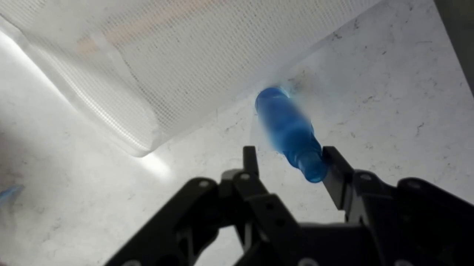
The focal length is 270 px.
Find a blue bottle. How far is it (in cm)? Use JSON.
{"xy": [287, 122], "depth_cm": 18.7}
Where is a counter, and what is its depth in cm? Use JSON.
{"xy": [389, 111], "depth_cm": 28.2}
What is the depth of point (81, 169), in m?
0.272
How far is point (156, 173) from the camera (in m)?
0.283
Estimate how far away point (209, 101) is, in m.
0.257
